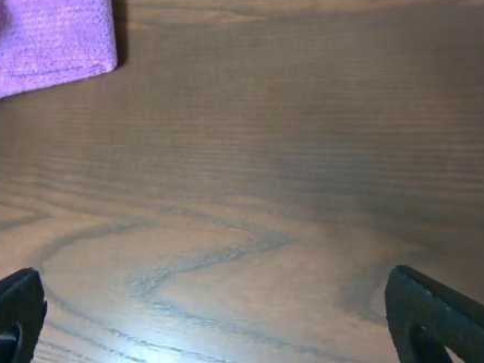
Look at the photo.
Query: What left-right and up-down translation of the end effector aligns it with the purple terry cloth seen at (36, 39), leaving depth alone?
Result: 0.153 m to the left, 0.044 m up
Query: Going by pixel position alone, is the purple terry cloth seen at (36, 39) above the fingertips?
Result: yes
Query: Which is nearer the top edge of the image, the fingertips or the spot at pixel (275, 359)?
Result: the fingertips
